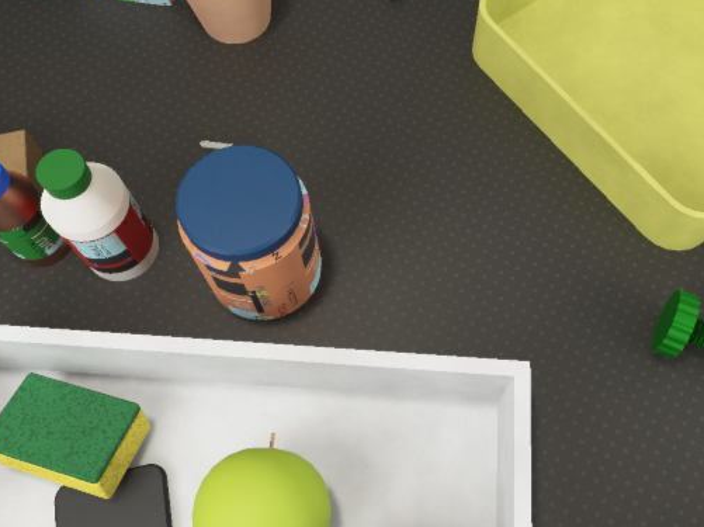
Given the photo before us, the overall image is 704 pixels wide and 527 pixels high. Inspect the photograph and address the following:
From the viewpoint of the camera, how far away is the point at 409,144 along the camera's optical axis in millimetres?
600

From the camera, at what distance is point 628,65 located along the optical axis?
62.0cm

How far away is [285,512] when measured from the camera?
411mm

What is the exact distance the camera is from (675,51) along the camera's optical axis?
0.62 meters

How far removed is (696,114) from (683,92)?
0.02m

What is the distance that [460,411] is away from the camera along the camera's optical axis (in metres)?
0.51

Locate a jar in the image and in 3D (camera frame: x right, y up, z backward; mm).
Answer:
[250, 231], at (-61, 20, -443)

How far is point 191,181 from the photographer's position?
1.504 ft

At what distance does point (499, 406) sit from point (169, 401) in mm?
233

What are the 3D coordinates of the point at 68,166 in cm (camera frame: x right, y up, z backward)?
(-17.8, 6.1, -46.4)

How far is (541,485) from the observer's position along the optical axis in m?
0.49

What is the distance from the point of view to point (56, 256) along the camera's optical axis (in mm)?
563

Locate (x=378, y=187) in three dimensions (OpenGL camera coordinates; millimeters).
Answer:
(22, 62, -585)

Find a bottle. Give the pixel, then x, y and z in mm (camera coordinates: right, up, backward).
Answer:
[96, 215], at (-167, 31, -482)
